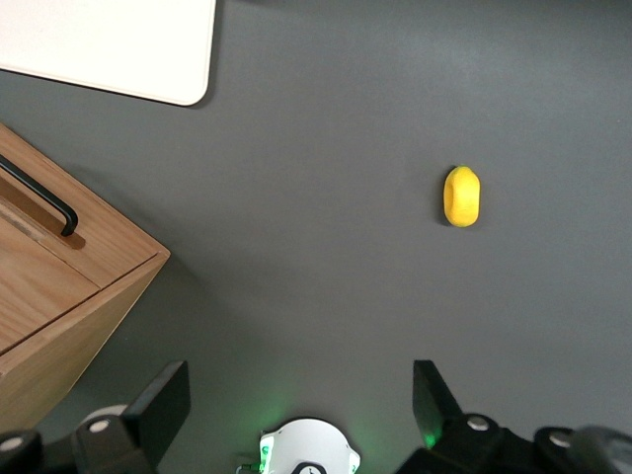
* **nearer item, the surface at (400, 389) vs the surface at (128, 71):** the surface at (128, 71)
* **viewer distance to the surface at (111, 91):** 53.9 cm
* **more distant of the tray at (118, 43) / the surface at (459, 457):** the tray at (118, 43)
